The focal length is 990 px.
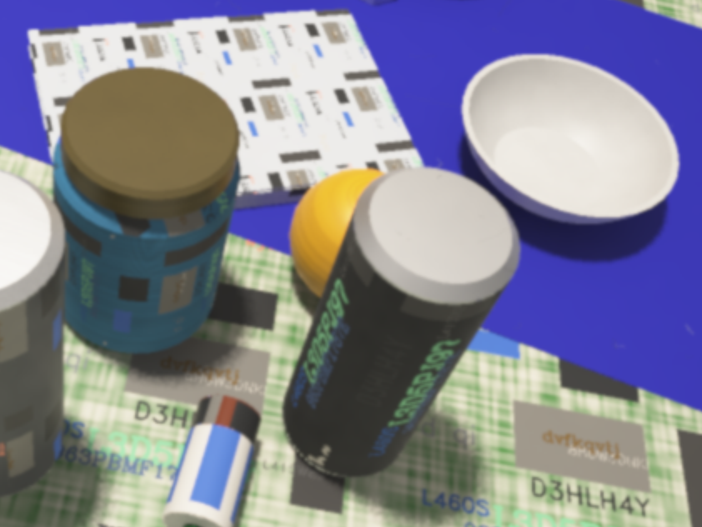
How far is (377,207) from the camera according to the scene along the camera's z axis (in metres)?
0.309

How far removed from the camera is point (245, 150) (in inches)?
18.73

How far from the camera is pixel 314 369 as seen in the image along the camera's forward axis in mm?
359

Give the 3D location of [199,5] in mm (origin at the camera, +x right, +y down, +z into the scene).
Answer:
(-85, -144, 547)

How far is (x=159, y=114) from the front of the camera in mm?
350

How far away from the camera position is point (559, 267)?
0.492 m

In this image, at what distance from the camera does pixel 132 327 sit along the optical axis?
0.388 meters

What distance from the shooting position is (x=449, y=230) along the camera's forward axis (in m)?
0.310

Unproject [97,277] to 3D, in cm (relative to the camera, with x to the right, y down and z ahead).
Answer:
(-9.5, 0.5, 36.5)

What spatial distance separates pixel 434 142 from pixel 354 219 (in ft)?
0.738

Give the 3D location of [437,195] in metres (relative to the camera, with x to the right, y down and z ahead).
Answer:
(0.027, -0.021, 0.317)

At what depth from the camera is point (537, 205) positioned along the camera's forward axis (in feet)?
1.559

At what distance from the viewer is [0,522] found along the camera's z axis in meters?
0.355
